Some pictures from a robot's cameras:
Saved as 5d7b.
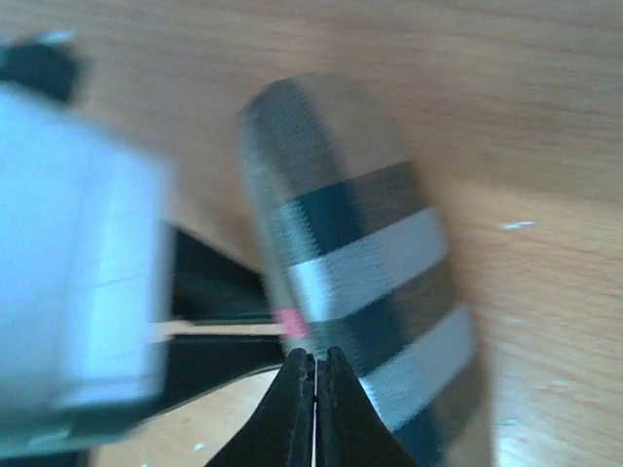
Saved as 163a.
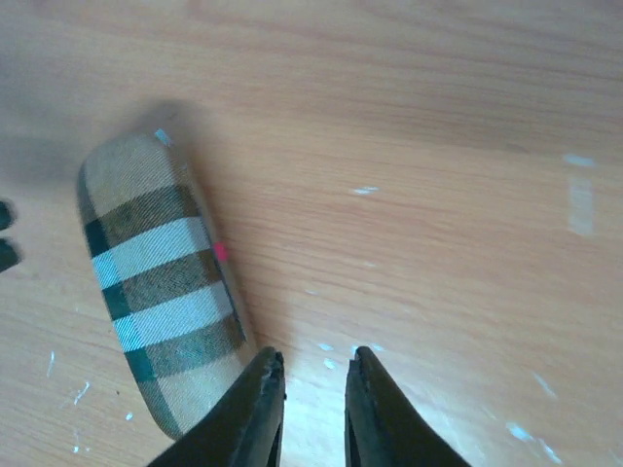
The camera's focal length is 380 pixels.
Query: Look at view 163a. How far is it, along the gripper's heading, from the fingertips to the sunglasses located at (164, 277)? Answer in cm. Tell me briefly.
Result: 7.3 cm along the approach axis.
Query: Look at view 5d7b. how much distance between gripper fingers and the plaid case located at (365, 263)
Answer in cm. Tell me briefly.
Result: Approximately 3.1 cm.
